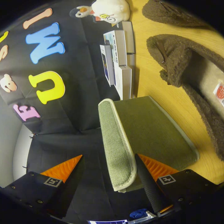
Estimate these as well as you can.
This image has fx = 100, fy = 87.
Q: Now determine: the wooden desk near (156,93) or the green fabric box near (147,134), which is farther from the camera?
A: wooden desk
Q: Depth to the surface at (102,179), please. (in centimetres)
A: 67.7
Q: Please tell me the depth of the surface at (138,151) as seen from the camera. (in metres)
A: 0.167
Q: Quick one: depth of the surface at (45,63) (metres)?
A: 0.583
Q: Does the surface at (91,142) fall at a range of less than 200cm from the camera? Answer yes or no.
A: yes
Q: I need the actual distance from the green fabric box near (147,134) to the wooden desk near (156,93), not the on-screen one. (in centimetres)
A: 16.3
